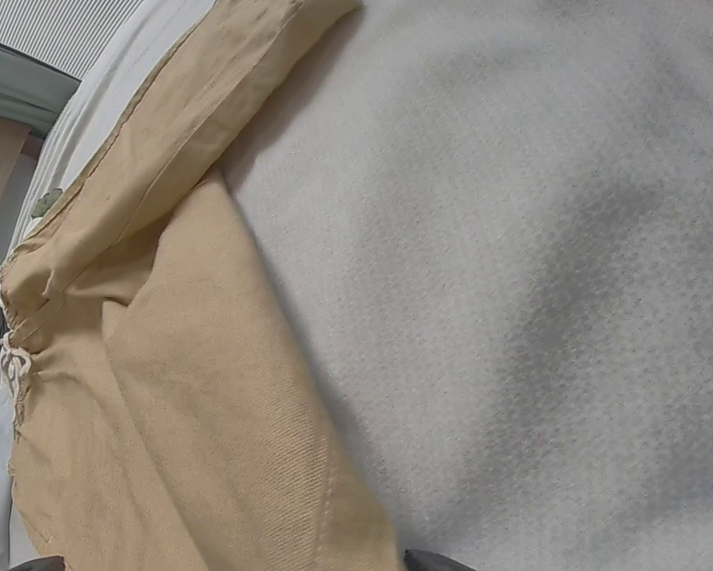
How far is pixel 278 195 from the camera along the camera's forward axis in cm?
14.9

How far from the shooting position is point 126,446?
0.150 metres

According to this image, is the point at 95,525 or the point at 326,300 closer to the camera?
the point at 326,300

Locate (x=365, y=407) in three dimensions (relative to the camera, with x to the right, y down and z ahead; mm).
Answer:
(3, 32, 96)

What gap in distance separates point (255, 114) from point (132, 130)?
0.736 ft

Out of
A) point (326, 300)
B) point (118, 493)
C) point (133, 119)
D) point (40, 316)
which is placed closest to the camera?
point (326, 300)

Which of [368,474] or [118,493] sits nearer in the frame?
[368,474]

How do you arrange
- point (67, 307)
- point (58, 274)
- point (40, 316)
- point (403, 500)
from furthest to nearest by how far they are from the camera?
point (40, 316) → point (67, 307) → point (58, 274) → point (403, 500)

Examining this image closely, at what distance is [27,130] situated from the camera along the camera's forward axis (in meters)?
0.987

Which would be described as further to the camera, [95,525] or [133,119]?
[133,119]

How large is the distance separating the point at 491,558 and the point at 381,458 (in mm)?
35

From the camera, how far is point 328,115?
0.490 feet

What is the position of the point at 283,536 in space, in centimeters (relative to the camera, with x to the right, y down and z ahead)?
(-1.4, 5.9, 7.2)

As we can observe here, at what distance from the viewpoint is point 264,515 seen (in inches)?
3.00

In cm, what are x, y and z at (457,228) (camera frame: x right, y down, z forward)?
(2.7, -1.5, 10.1)

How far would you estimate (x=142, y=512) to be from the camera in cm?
12.8

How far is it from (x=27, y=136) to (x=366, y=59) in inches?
60.51

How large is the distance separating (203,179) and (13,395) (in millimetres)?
327

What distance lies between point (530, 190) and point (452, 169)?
0.075 ft

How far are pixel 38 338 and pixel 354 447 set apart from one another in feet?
1.250

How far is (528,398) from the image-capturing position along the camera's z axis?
0.258 feet

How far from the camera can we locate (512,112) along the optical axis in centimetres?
10.3

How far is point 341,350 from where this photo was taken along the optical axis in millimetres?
106
